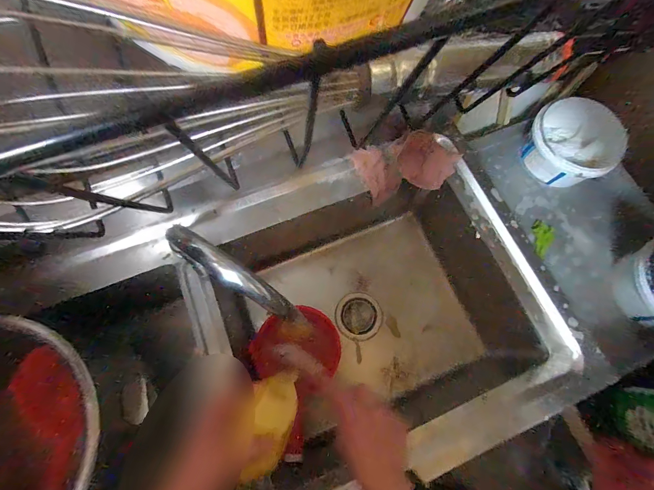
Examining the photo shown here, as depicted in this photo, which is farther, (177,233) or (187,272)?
(187,272)

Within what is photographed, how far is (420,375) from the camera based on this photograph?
0.73 meters

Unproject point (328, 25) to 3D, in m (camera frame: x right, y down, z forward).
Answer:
(0.000, -0.087, 0.126)

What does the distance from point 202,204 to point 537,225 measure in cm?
76.4

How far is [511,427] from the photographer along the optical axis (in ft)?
1.67

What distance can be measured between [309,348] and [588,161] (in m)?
0.83

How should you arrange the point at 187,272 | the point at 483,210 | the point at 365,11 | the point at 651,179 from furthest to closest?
the point at 651,179
the point at 483,210
the point at 187,272
the point at 365,11

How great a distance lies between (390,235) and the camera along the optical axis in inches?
31.28

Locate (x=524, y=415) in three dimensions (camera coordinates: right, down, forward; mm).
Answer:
(319, 274, 511)

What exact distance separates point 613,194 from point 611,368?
412 millimetres

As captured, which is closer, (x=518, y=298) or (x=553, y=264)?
(x=518, y=298)

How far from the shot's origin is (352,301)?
78.8cm

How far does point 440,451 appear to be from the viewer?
1.601 feet

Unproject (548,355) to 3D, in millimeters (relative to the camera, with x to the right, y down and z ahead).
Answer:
(381, 190, 545)

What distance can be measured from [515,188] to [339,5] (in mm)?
840

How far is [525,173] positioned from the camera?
82.1 cm

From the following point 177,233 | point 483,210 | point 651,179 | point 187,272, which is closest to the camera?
point 177,233

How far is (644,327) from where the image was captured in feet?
2.16

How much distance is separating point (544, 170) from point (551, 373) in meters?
0.48

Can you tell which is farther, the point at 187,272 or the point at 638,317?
the point at 638,317

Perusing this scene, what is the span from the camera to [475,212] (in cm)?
62.4

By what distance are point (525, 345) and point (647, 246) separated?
38.3 cm

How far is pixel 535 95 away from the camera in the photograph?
83.4cm
